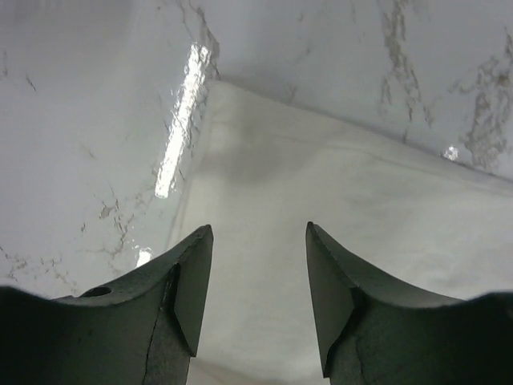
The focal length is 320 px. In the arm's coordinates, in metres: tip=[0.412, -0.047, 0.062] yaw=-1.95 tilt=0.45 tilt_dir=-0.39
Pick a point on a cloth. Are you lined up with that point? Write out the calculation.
Cloth: pixel (321, 208)
Going straight down, the gripper lands at: (257, 189)
Gap right in the image ~ 0.041 m
Gap up in the image ~ -0.014 m
Image right, in the arm's axes = (cos(yaw), sin(yaw)) = (cos(-1.95), sin(-1.95)) = (-0.370, -0.929)
Image up, in the arm's axes = (-sin(yaw), cos(yaw)) = (0.929, -0.370)
Move = gap right * image right + gap up * image up = 0.041 * (-0.370, -0.929) + (-0.014) * (0.929, -0.370) = (-0.028, -0.033) m
Target = tip + move = (0.412, -0.047) + (-0.028, -0.033) = (0.384, -0.080) m
Length of the move = sqrt((-0.028)**2 + (-0.033)**2) = 0.043 m
Lined up (within 0.02 m)? 0.043 >= 0.02, so no
